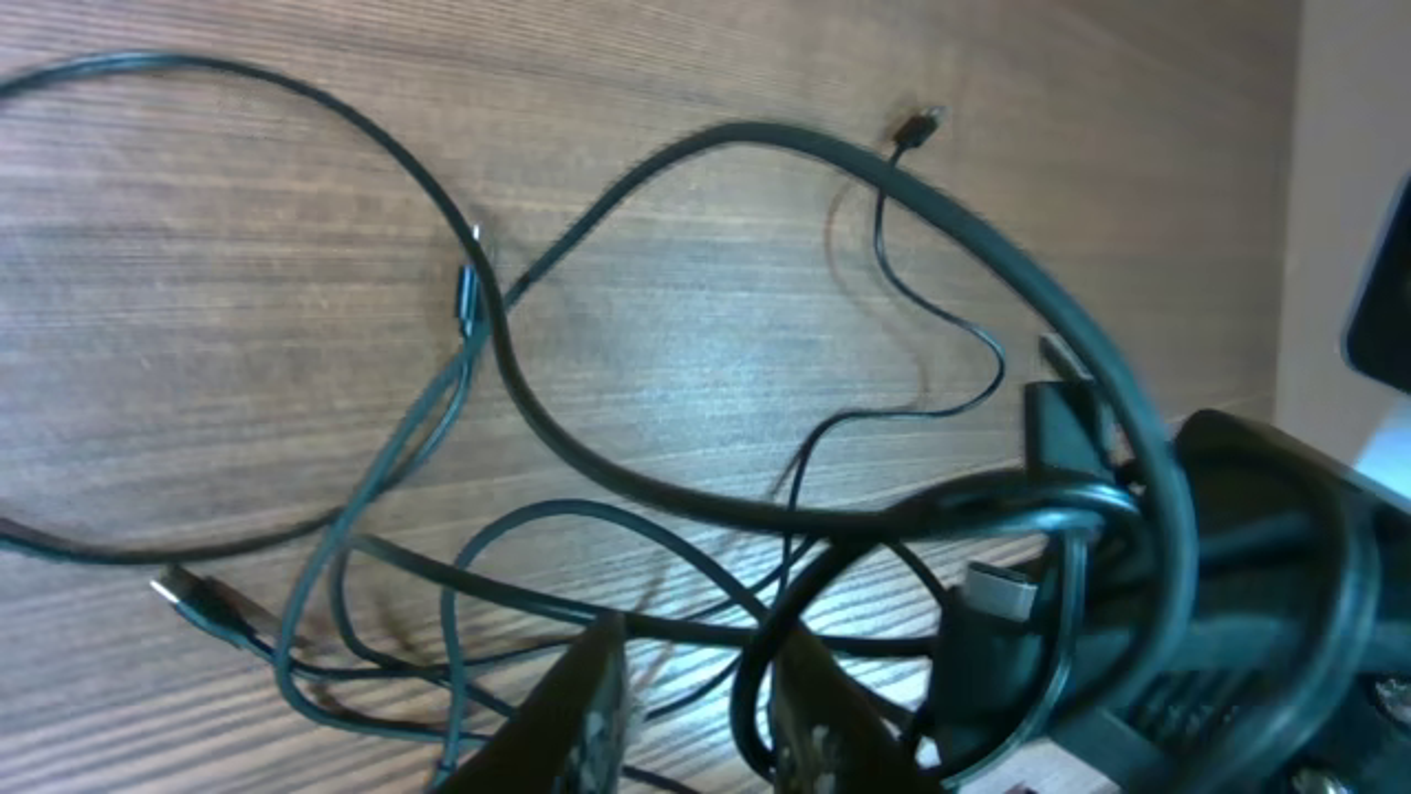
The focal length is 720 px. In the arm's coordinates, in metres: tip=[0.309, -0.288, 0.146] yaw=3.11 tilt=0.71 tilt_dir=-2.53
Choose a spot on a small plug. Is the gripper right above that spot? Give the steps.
Small plug: at (199, 603)
Spot straight below the gripper: (419, 479)
Error right in the image ≈ -0.059 m
Error up in the image ≈ -0.029 m
Image right, in the arm's axes = (cos(yaw), sin(yaw)) = (cos(3.11), sin(3.11)) = (-1.000, 0.032)
Image up, in the arm's axes = (-sin(yaw), cos(yaw)) = (-0.032, -1.000)
Move = error right × image right + error up × image up = -0.059 × (-1.000, 0.032) + (-0.029) × (-0.032, -1.000) = (0.060, 0.027) m
New position = tip + move = (0.309, -0.288) + (0.060, 0.027) = (0.369, -0.261) m
Length of the move = √(0.060² + 0.027²) = 0.066 m
Lined up (within 0.02 m)? 0.066 ≥ 0.02, so no
